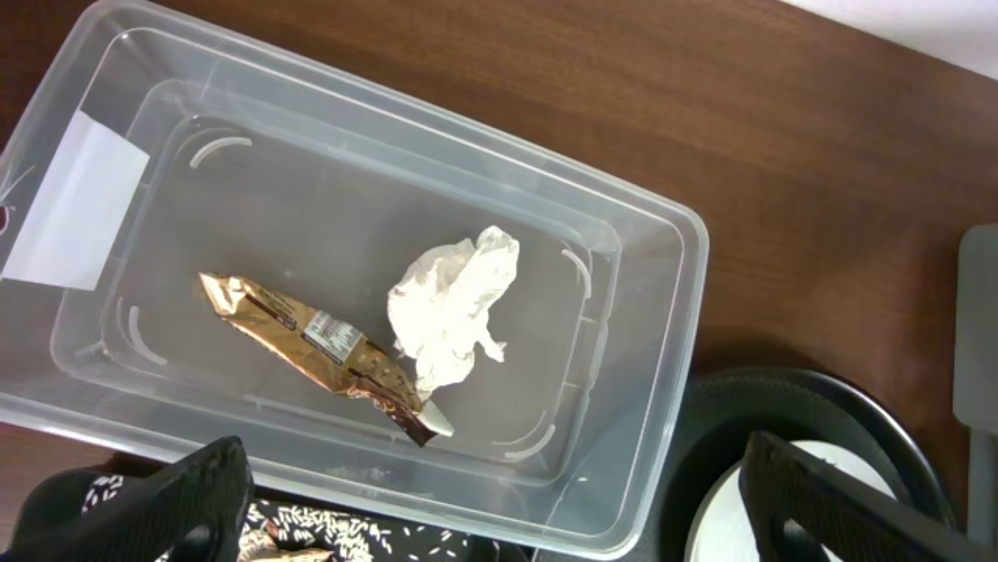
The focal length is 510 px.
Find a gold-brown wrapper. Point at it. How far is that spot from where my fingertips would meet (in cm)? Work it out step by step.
Where the fingertips would meet: pixel (495, 461), depth ≈ 9.5 cm
Gold-brown wrapper: pixel (317, 342), depth ≈ 29.8 cm
Ahead = object depth - fingertip depth = 29.8 - 9.5 = 20.3 cm
Right of the fingertips ≈ -10.7 cm
Down from the fingertips ≈ 0.2 cm
Total distance = √(ahead² + right² + down²) = √(20.3² + (-10.7)² + 0.2²) = 22.9 cm
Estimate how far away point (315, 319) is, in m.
0.301
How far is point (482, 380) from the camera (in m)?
0.344
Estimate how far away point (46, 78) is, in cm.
21.8
